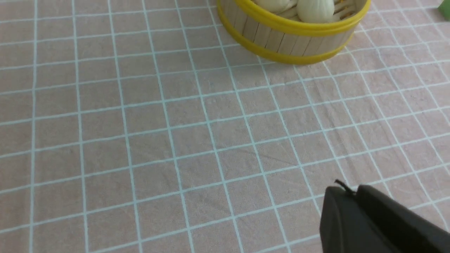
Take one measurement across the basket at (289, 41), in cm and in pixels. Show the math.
Real span ≈ 17.6 cm
Edge pixels: (228, 32), (353, 32)
Span in pixels = 353 - 228 = 125 px
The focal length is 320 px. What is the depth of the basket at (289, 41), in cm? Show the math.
Distance from the camera = focal length * real span / span in pixels = 320 * 17.6 / 125 = 45.1 cm
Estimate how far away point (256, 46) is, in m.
0.446
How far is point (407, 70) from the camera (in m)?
0.499
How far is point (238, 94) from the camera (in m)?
0.419
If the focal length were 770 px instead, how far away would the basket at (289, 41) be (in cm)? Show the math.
Distance from the camera = focal length * real span / span in pixels = 770 * 17.6 / 125 = 108.4 cm
